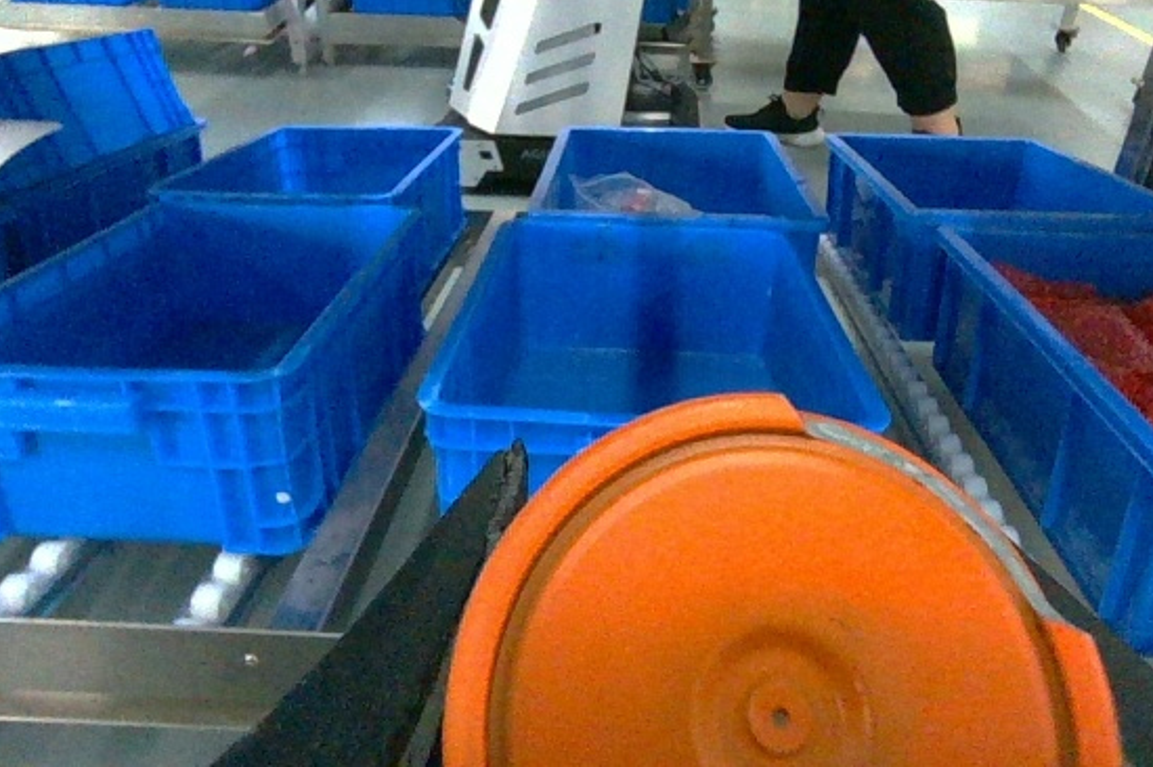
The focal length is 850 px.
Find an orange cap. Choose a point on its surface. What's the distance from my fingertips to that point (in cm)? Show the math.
Where the fingertips would meet: pixel (686, 473), depth ≈ 10.1 cm
Orange cap: pixel (774, 602), depth ≈ 6.4 cm
Ahead = object depth - fingertip depth = 6.4 - 10.1 = -3.7 cm
Right of the fingertips ≈ 0.3 cm
Down from the fingertips ≈ 0.1 cm
Distance = √(ahead² + right² + down²) = √((-3.7)² + 0.3² + 0.1²) = 3.7 cm
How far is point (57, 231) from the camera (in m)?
1.06
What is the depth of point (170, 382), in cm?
58.8
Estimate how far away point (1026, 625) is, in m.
0.06
